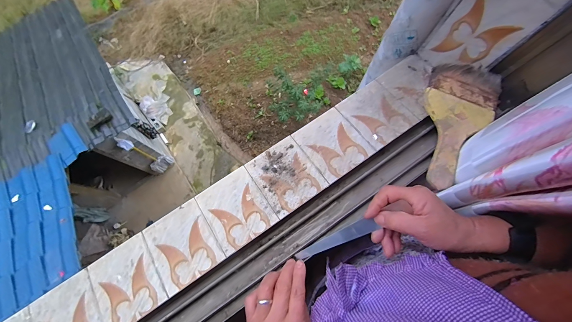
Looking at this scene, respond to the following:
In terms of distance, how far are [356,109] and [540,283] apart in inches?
13.52

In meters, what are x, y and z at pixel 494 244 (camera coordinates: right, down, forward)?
(0.232, 0.093, 0.291)

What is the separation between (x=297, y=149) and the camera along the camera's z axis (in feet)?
1.515

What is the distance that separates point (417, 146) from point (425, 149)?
0.037 ft

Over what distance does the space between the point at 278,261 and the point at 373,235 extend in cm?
13.8

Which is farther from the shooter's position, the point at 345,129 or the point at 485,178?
the point at 345,129

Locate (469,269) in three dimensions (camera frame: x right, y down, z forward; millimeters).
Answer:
(185, 110, 263)

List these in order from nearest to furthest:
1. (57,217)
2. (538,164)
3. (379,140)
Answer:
(538,164) < (379,140) < (57,217)

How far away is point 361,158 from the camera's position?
44.2 centimetres

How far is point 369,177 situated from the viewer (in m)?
0.406

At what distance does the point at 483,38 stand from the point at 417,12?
0.107m

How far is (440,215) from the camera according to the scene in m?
0.292

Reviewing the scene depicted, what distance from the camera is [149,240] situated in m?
0.426

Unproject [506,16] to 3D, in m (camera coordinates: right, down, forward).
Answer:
(0.300, -0.197, 0.356)

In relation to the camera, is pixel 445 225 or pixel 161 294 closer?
pixel 445 225

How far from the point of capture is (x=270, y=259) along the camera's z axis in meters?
0.379

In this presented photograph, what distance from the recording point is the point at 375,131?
462 mm

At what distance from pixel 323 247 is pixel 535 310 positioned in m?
0.215

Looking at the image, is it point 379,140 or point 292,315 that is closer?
point 292,315

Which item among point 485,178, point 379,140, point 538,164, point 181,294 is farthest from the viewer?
point 379,140

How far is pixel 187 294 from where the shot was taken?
0.376 meters

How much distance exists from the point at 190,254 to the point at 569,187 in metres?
0.450

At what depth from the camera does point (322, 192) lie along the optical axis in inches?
16.24
